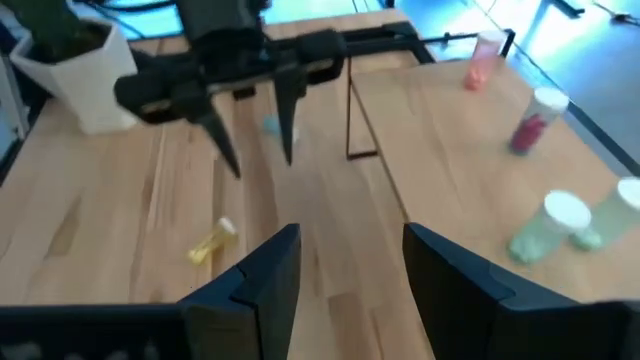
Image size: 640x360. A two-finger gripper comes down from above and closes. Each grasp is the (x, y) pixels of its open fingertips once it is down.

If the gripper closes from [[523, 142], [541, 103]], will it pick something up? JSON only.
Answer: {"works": true}

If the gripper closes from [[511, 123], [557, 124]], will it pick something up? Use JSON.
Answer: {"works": true}

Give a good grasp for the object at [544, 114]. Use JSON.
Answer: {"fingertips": [[497, 105], [576, 142]]}

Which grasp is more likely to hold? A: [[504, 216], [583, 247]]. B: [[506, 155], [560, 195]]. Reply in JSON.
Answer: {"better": "A", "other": "misses"}

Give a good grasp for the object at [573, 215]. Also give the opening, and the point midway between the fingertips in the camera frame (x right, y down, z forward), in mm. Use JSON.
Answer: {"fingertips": [[513, 208], [578, 258]], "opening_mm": 48, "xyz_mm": [148, 35, 219]}

